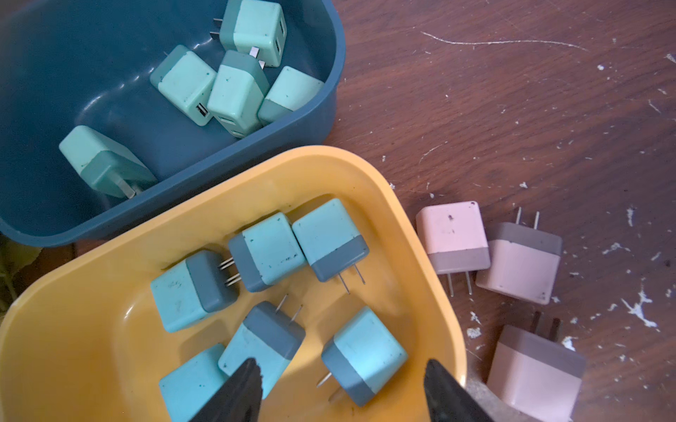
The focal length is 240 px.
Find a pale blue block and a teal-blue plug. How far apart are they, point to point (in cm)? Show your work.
Pale blue block: pixel (364, 340), depth ≈ 15.3 cm
Teal-blue plug: pixel (332, 242), depth ≈ 16.4 cm
Offset in the image plane ≈ 6.2 cm
Depth offset = 16.4 − 15.3 = 1.1 cm
Total distance = √(offset in the image plane² + depth offset²) = √(6.2² + 1.1²) = 6.3 cm
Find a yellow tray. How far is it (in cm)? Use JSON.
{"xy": [88, 347], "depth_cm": 17.2}
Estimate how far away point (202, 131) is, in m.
0.21
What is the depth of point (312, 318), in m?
0.18
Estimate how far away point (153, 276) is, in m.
0.19
